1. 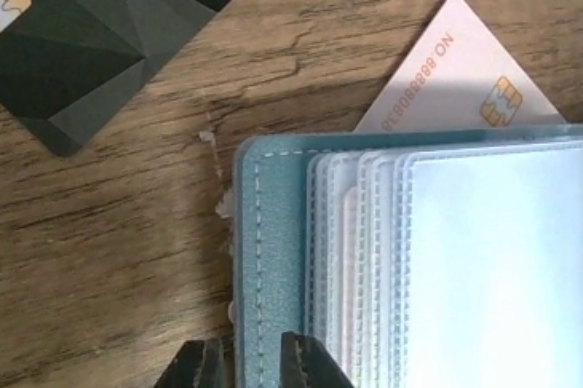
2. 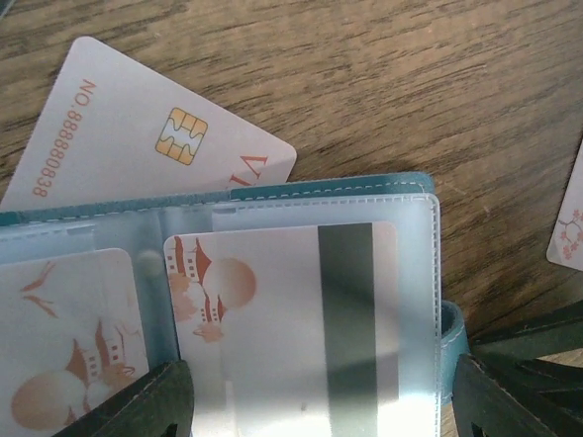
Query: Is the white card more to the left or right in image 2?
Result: Left
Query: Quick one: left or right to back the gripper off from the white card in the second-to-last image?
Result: Left
